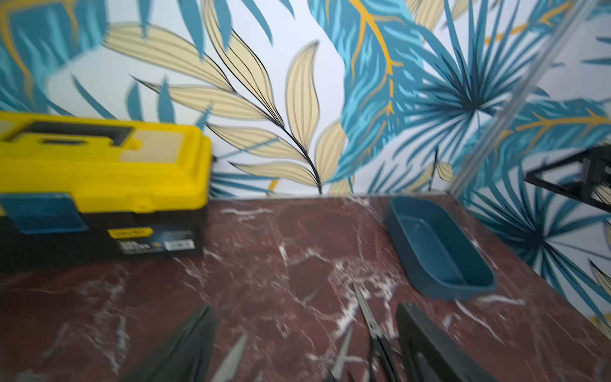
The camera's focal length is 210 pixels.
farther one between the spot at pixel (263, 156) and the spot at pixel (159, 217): spot at pixel (263, 156)
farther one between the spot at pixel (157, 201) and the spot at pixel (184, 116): spot at pixel (184, 116)
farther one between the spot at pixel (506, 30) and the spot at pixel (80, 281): spot at pixel (506, 30)
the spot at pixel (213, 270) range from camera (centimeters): 38.7
